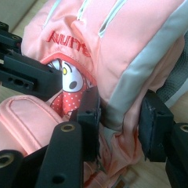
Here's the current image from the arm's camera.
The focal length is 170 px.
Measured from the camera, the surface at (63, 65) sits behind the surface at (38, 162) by 1.3 in.
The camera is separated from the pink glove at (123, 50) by 3.0 in.
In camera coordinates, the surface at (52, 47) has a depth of 3.9 in.
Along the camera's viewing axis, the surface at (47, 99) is 3.9 in out.
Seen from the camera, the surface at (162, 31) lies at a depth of 2.6 in.
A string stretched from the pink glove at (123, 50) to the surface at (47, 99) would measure 2.0 in.
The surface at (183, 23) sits 2.6 in from the camera.
